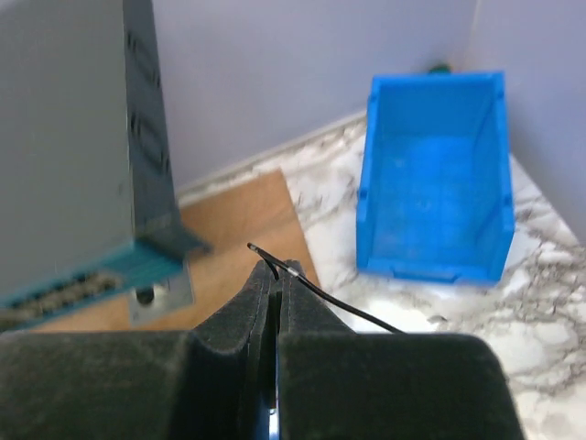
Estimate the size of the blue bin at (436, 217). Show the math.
Actual size ≈ 24.7 cm
Edges: (435, 75), (435, 280)
Apparent size = 280 − 75 = 205 px
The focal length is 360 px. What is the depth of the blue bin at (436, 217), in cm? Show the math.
Depth = focal length × actual size ÷ apparent size = 360 × 24.7 ÷ 205 = 43.4 cm
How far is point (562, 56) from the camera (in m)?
0.381
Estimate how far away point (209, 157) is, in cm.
56.7
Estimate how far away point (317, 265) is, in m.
0.485
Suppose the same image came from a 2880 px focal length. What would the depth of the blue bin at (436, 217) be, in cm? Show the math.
Depth = focal length × actual size ÷ apparent size = 2880 × 24.7 ÷ 205 = 347.0 cm
